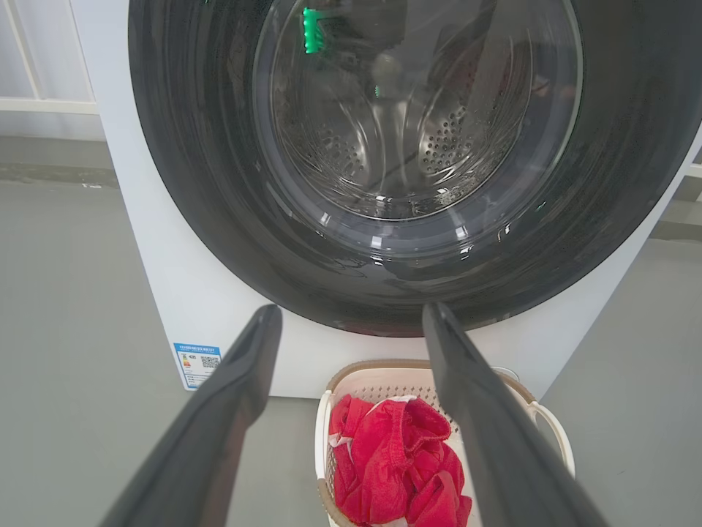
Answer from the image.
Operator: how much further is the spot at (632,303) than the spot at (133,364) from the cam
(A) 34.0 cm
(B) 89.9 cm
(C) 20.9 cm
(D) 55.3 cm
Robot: (A) 34.0 cm
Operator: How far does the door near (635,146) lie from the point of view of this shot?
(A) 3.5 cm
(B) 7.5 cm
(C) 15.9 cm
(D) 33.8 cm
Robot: (D) 33.8 cm
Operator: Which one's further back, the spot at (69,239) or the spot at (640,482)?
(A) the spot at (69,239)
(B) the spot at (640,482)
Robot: (A) the spot at (69,239)
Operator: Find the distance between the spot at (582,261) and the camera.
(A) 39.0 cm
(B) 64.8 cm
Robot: (A) 39.0 cm
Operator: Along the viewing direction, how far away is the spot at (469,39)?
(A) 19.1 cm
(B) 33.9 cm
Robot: (B) 33.9 cm
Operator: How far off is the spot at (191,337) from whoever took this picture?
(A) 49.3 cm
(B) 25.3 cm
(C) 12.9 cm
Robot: (A) 49.3 cm
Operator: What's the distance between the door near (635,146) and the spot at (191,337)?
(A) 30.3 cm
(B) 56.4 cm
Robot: (B) 56.4 cm
